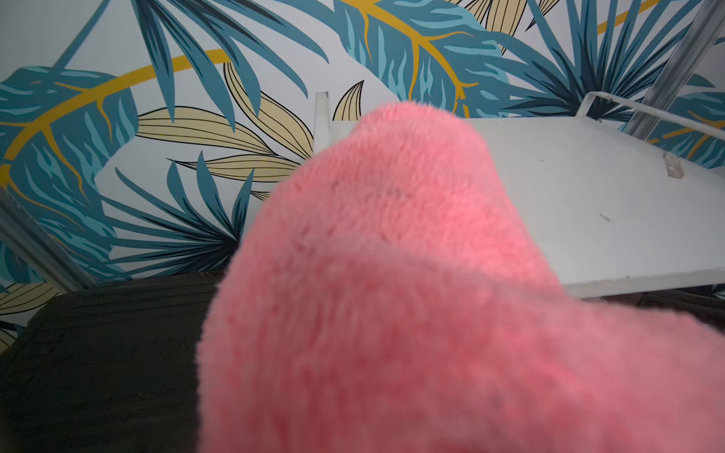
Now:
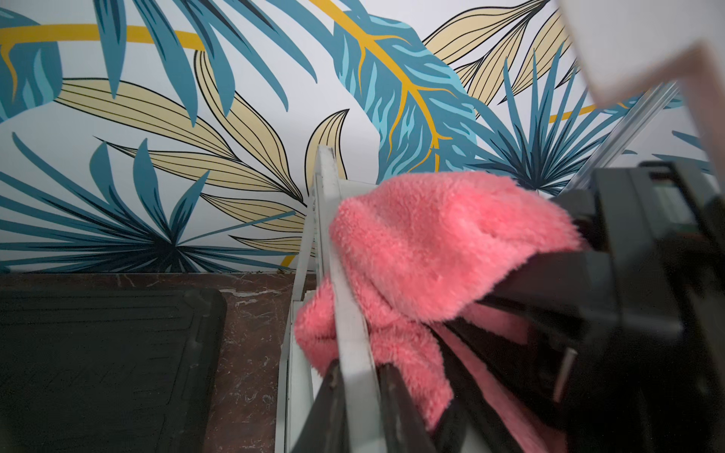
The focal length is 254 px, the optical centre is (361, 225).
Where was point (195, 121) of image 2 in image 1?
[235, 127]
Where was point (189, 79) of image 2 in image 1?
[223, 90]
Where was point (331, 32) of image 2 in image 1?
[332, 9]
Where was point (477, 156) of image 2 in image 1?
[513, 97]
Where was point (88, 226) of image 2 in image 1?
[175, 234]
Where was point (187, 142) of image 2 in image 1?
[232, 147]
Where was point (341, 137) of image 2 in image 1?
[361, 110]
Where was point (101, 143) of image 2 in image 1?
[171, 162]
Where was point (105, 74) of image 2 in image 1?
[164, 103]
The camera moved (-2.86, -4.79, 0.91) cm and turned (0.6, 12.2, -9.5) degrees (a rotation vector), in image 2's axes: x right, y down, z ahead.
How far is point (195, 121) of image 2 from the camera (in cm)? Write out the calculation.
In image 1: (235, 127)
Lens distortion: small
With the camera's turn undone = (235, 127) rotated by (-0.6, -12.2, 9.5) degrees = (181, 90)
Shift in y = 90 - 121 = -31 px
Pixels from centre = 90 - 225 = -135 px
Depth = (focal length * move down - pixels from centre * move ahead) / shift = (254 * (-4.79) - (-135) * 0.91) / (-31) = (-1216.66 - (-122.85)) / (-31) = -1093.81 / (-31) = 35.3 cm
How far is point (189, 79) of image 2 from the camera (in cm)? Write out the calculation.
In image 1: (223, 90)
Lens distortion: small, but non-square pixels can throw off triangulation
Depth ≈ 32.4 cm
